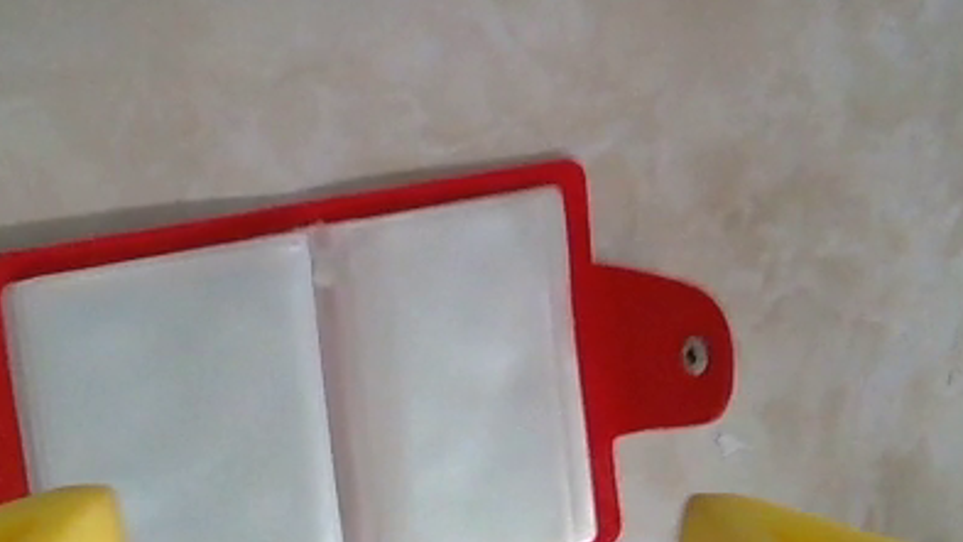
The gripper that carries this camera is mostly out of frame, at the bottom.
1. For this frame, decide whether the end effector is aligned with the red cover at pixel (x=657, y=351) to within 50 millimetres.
nope
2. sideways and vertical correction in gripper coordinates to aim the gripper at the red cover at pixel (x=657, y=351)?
Move the gripper 66 millimetres right and 74 millimetres down.
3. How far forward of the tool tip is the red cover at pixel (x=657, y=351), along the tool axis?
Close to 135 millimetres.
